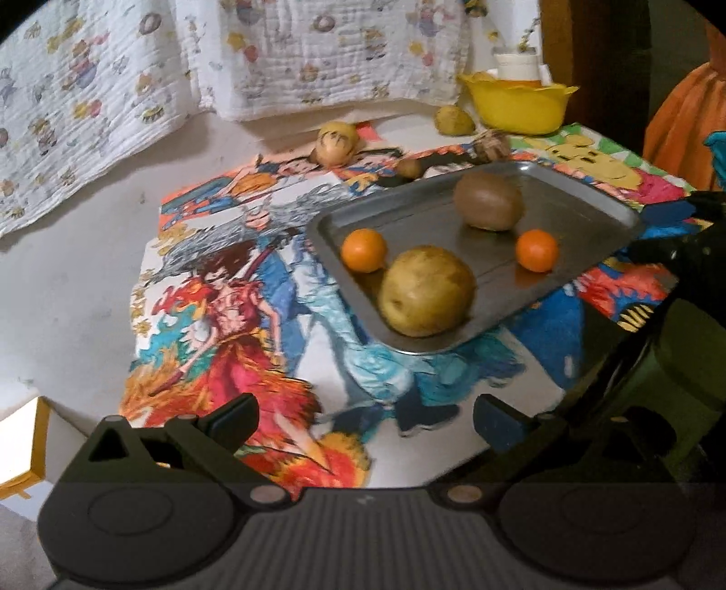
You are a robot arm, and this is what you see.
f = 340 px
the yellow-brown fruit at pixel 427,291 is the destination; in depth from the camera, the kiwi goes closer
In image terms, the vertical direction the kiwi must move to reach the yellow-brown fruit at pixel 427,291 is down.
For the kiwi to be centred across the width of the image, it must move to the left.
